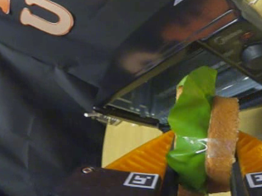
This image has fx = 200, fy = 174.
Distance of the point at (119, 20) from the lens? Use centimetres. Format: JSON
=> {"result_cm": 73}
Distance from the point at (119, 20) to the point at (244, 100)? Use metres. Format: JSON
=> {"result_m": 0.62}
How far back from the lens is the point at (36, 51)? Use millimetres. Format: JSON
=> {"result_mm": 1031}
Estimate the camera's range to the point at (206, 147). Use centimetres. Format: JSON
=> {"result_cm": 9}
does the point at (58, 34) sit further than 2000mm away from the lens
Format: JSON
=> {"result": false}
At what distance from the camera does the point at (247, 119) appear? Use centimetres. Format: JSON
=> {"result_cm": 29}
